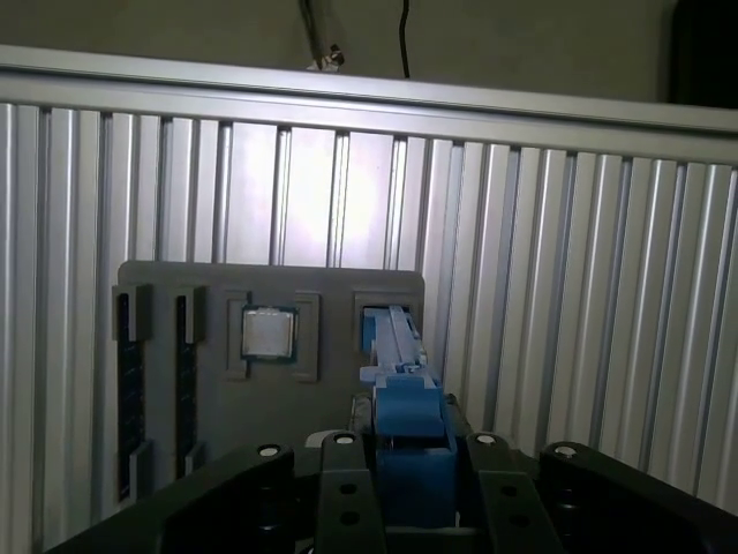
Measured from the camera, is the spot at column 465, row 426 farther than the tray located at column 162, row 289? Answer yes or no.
no
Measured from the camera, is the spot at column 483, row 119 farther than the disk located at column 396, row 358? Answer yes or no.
yes
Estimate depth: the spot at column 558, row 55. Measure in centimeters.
110.3 centimeters
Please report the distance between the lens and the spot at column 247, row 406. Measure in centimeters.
30.8 centimeters
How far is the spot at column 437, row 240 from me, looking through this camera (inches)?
12.3 inches
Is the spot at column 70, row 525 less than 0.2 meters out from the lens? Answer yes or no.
no
